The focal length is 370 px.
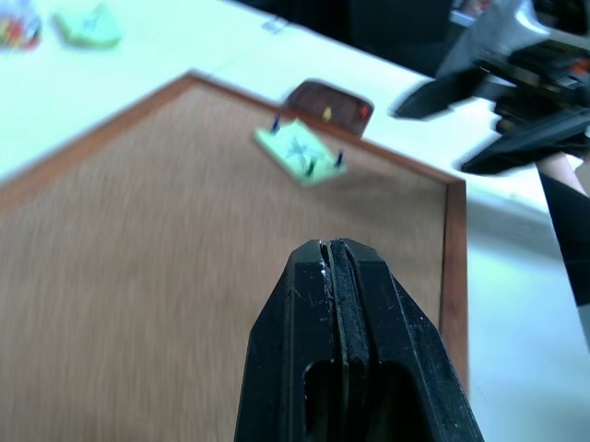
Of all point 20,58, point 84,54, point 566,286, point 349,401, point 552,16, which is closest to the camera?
point 349,401

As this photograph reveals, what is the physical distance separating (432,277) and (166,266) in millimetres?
174

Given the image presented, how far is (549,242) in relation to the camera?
0.321 m

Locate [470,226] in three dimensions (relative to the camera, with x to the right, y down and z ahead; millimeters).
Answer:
(149, 4, 307)

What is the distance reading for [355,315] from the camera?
0.216 feet

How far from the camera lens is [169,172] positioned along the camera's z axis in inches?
10.38

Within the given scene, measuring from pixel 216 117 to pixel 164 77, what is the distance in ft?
0.286

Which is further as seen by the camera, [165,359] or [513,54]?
[513,54]

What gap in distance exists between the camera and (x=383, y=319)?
0.208 feet

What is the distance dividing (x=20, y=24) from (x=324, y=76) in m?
0.322

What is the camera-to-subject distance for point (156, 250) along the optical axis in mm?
214

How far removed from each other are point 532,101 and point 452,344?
169 millimetres

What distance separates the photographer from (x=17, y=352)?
6.24 inches

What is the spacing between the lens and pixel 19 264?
188mm

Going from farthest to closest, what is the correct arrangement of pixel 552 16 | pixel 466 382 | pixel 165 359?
1. pixel 552 16
2. pixel 466 382
3. pixel 165 359

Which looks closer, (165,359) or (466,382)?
(165,359)

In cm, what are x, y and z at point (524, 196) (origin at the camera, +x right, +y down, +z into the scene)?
(23.5, -2.7, 36.9)

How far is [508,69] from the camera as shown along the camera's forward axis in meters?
0.235

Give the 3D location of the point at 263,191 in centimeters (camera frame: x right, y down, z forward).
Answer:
(-2.4, -2.3, 27.3)

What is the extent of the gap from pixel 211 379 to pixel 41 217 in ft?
0.461

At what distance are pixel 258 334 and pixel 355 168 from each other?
0.910 feet

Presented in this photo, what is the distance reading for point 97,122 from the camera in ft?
0.955

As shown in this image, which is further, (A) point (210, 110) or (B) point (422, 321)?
(A) point (210, 110)
